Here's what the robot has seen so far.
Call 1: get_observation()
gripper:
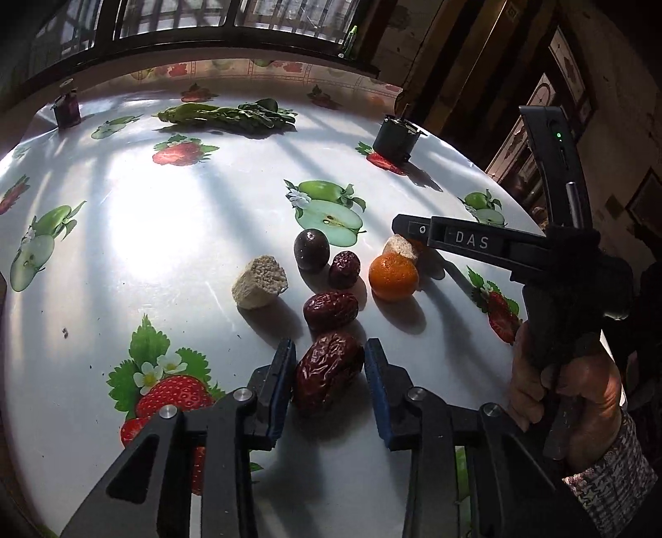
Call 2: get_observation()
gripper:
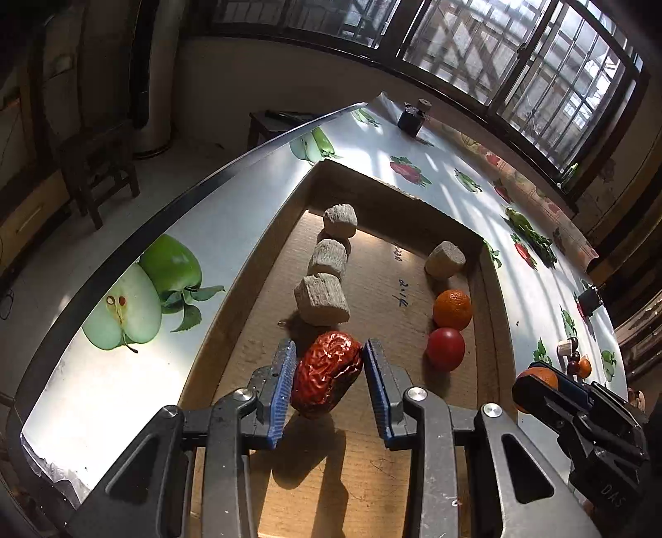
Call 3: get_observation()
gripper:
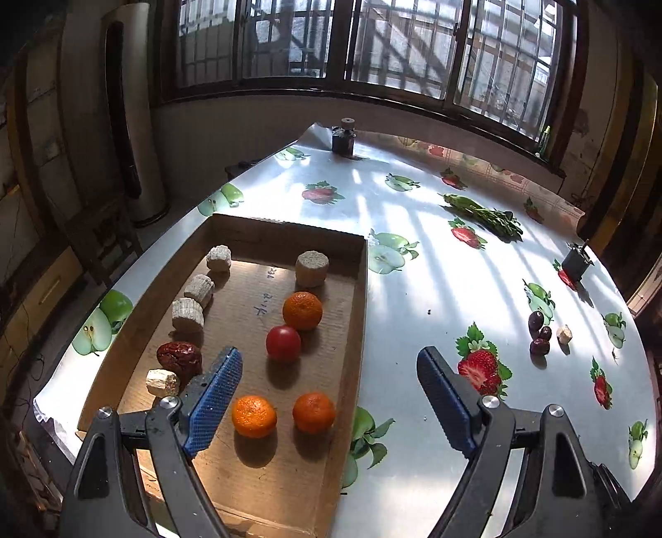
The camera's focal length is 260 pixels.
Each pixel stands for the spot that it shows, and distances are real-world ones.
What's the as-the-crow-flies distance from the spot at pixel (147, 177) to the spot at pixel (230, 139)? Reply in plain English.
Measured point to point, the spot at pixel (147, 177) and the spot at pixel (230, 139) are 69.2 centimeters apart.

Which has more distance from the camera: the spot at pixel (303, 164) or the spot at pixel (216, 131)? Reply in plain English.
Between the spot at pixel (216, 131) and the spot at pixel (303, 164), the greater distance from the camera belongs to the spot at pixel (216, 131).

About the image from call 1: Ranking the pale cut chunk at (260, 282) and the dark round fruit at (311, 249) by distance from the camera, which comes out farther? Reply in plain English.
Of the pale cut chunk at (260, 282) and the dark round fruit at (311, 249), the more distant from the viewpoint is the dark round fruit.

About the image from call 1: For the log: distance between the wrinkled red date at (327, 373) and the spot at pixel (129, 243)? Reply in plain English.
Going straight from the wrinkled red date at (327, 373) to the spot at pixel (129, 243) covers 15.2 centimeters.

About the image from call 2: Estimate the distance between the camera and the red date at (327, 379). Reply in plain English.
The picture puts the red date at (327, 379) at a depth of 9.8 centimeters.

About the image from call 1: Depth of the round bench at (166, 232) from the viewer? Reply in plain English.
The round bench at (166, 232) is at a depth of 14.7 centimeters.

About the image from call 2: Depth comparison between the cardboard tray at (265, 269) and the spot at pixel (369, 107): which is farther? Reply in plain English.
Of the two, the cardboard tray at (265, 269) and the spot at pixel (369, 107), the farther is the spot at pixel (369, 107).

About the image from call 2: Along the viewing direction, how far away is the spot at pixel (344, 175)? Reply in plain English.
From the lens, the spot at pixel (344, 175) is about 23.4 centimeters away.

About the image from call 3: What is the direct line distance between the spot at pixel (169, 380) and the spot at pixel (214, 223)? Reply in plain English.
The vector from the spot at pixel (169, 380) to the spot at pixel (214, 223) has a length of 20.8 centimeters.

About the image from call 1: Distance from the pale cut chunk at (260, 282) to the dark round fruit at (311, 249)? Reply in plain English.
The Euclidean distance from the dark round fruit at (311, 249) to the pale cut chunk at (260, 282) measures 4.3 centimeters.

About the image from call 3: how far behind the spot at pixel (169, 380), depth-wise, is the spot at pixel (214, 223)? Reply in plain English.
The additional distance from the camera to the spot at pixel (214, 223), beyond the spot at pixel (169, 380), is 13.9 centimeters.

